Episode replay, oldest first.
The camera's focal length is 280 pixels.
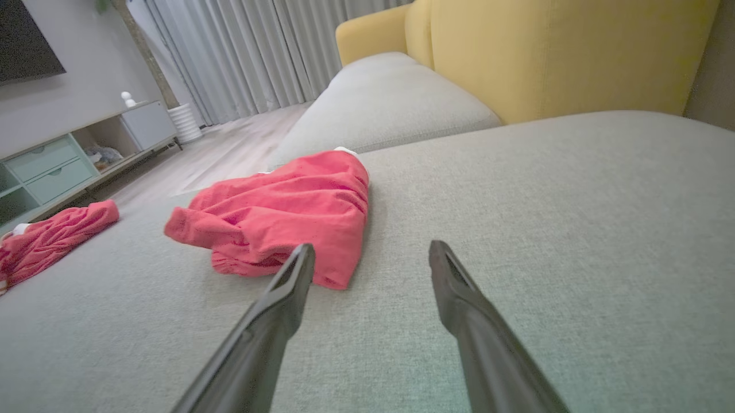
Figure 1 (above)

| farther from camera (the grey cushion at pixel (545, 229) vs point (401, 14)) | point (401, 14) |
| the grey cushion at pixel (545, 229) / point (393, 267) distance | 11.9 centimeters |
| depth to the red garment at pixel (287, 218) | 21.0 centimeters |
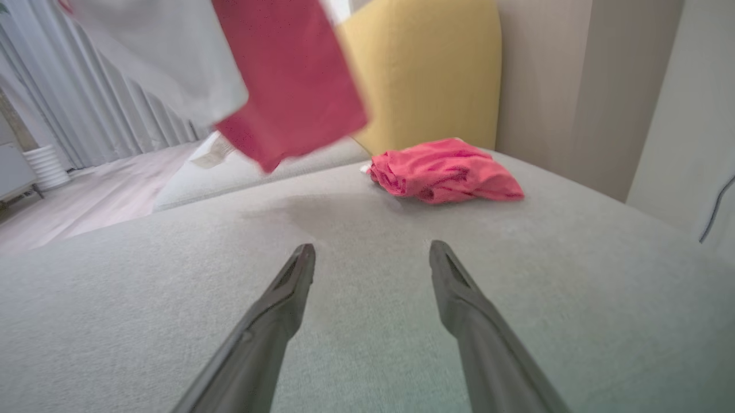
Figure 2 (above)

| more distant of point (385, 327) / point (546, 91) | point (546, 91) |
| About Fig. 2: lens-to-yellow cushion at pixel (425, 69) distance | 60.5 centimeters |
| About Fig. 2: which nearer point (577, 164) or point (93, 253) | point (93, 253) |
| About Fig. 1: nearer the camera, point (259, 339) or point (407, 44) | point (259, 339) |
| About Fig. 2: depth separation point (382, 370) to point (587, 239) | 7.9 centimeters |
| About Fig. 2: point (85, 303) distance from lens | 26.9 centimeters |
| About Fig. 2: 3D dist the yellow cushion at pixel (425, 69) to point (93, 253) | 66.0 centimeters |
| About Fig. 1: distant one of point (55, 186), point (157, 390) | point (55, 186) |
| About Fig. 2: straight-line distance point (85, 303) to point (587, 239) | 49.4 centimeters |
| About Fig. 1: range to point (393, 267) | 21.4 centimeters |
